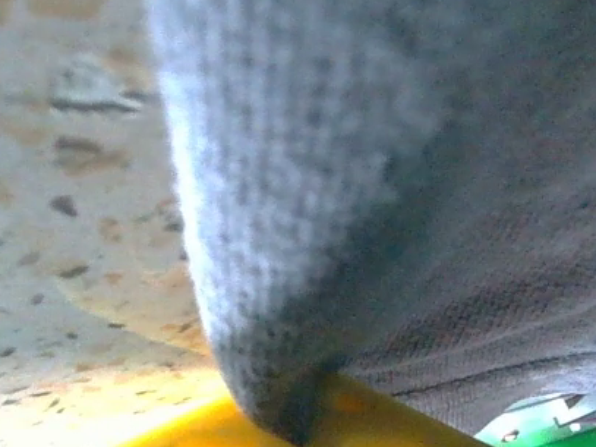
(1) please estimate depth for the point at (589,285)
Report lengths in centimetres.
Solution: Approx. 10 cm
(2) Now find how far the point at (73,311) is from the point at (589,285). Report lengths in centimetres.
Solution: Approx. 9 cm
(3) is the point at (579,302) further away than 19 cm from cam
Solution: Nope
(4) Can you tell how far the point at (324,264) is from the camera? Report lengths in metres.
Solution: Approx. 0.06 m
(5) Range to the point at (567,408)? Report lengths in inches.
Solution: Approx. 11 in
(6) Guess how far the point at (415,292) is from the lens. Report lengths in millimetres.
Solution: Approx. 82 mm
